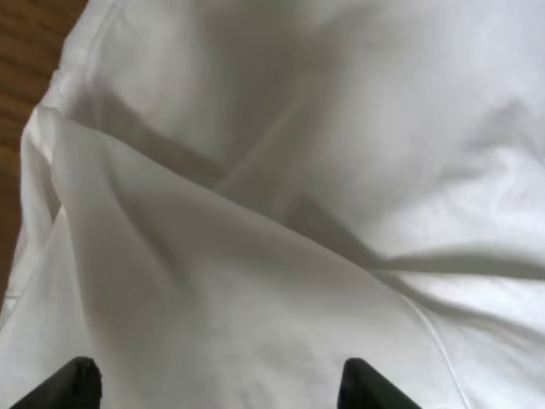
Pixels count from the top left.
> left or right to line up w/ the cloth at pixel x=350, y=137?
Right.
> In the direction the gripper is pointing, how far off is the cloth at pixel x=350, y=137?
5.3 in.
